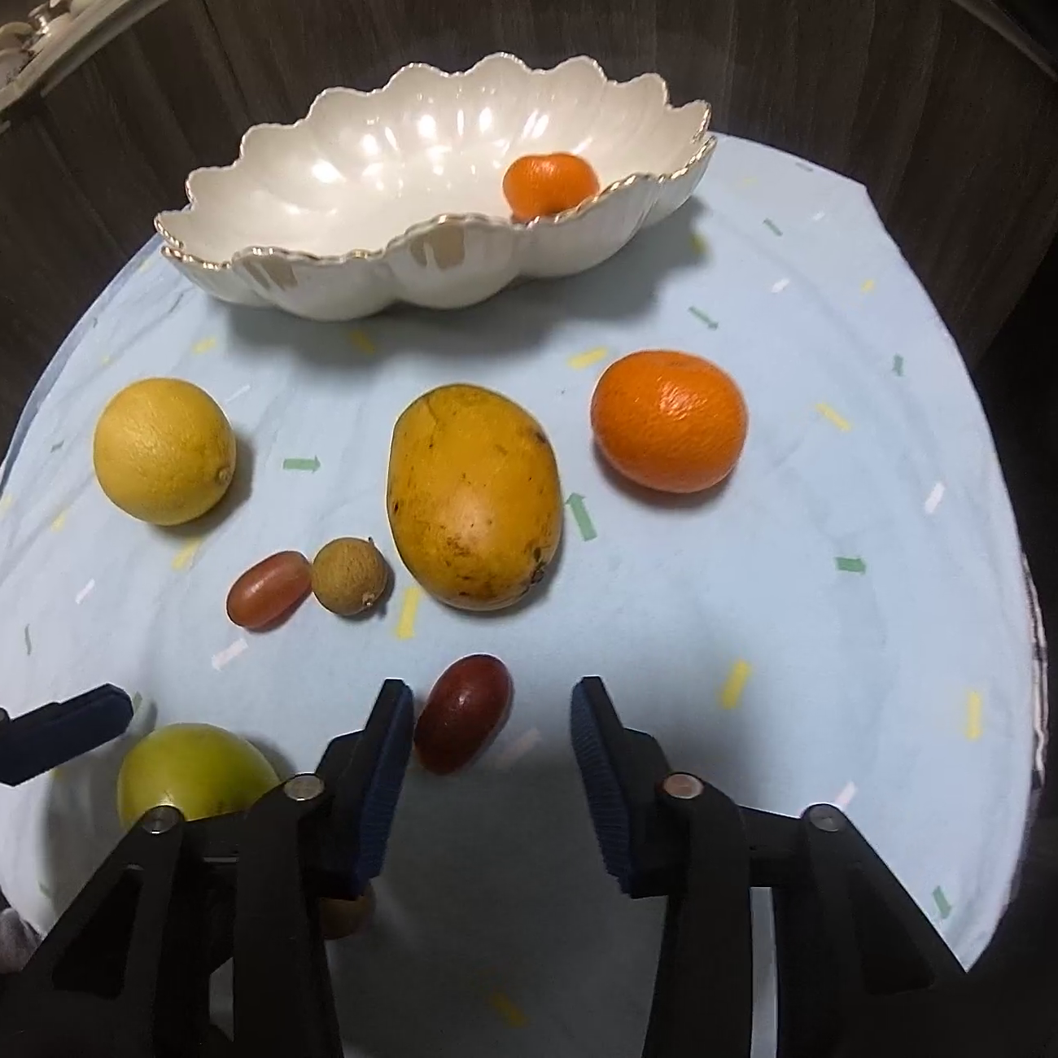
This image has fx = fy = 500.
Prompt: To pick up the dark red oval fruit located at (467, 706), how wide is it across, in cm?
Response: About 2cm

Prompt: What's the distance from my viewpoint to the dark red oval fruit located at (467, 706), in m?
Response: About 0.12m

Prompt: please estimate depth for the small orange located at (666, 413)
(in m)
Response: About 0.12m

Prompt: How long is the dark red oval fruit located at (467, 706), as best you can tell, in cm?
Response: About 3cm

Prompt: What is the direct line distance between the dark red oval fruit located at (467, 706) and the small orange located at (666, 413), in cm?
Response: About 9cm

